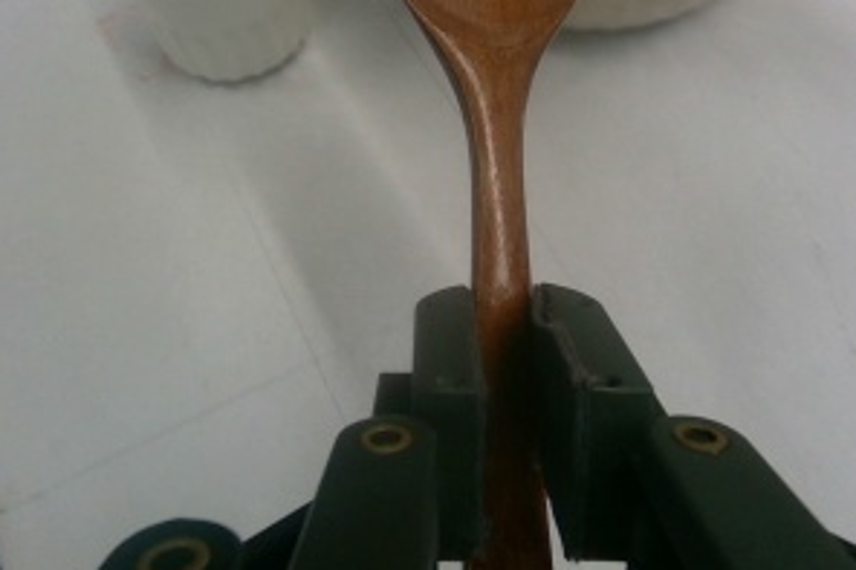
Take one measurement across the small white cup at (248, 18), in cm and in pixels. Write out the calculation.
Actual size ~ 6.1 cm
Opposite edges: (154, 18), (310, 18)
Apparent size = 310 - 154 = 156 px
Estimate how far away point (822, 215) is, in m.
0.234
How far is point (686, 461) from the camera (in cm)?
6.5
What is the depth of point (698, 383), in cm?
20.8
